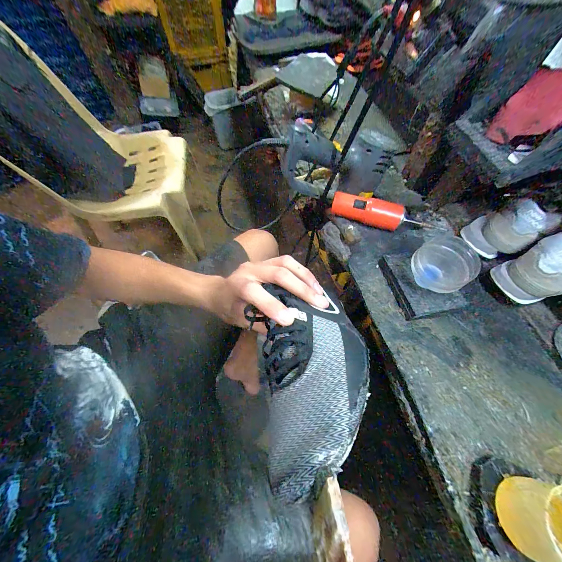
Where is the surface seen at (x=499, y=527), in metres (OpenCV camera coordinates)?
(0.224, 0.254, 0.262)

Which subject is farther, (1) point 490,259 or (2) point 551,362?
(1) point 490,259

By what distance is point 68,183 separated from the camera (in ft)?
2.52

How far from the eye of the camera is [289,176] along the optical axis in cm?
50.3

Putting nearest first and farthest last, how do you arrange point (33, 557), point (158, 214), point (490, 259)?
point (33, 557) < point (490, 259) < point (158, 214)

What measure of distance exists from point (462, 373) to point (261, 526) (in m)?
0.35

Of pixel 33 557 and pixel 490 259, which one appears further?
pixel 490 259

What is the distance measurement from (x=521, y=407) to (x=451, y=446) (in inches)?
4.75

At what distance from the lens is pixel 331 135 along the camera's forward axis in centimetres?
40.9

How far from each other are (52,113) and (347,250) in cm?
82.5

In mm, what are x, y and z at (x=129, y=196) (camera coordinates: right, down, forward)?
(-491, -275, 825)

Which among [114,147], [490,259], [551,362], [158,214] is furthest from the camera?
[114,147]

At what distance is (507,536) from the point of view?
0.835 ft

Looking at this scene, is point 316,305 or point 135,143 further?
point 135,143

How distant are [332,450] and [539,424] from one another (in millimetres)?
368

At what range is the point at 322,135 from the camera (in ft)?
1.33

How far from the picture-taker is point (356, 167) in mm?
456

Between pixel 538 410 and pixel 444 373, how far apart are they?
124 millimetres

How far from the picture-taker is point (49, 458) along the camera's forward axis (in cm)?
23.7

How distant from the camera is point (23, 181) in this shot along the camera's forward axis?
25.73 inches

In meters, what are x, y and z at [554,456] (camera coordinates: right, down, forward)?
(0.331, 0.213, 0.309)

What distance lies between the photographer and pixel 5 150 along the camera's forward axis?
0.66 meters

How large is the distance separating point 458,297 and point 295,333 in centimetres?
30.3
